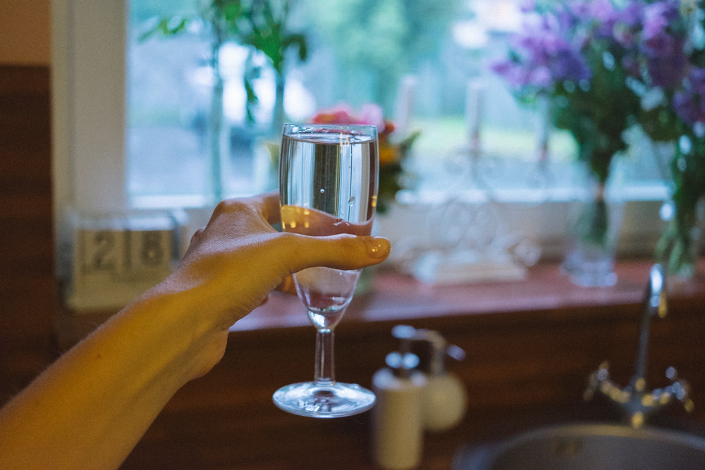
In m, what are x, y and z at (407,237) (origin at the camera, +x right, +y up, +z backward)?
(0.13, -0.01, -1.75)

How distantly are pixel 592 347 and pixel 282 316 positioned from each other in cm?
67

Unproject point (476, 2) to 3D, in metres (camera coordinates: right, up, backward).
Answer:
(0.31, 0.57, -1.77)

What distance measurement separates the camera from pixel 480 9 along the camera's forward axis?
1781 millimetres

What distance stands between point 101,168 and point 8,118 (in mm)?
383

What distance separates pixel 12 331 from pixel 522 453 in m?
0.89

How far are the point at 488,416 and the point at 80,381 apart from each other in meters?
1.09

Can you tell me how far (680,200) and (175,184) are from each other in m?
1.14

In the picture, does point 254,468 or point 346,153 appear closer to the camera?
point 346,153

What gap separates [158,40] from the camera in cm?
153

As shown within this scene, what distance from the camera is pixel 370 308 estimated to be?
1374 mm

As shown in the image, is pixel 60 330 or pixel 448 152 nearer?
pixel 60 330

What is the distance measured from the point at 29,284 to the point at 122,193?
0.39 meters

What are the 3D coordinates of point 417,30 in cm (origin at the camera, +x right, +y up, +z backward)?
(16, 50, -175)

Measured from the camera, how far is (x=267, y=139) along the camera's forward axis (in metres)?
1.52

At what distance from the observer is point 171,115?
1581 millimetres

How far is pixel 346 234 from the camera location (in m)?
0.56

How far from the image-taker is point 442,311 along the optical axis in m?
1.38

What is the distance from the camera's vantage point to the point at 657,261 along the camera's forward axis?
171 centimetres

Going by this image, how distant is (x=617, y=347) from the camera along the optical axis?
60.4 inches

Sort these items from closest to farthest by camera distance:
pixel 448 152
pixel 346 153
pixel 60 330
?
pixel 346 153
pixel 60 330
pixel 448 152

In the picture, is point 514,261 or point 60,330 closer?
point 60,330

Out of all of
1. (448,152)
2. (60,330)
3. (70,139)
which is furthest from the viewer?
(448,152)
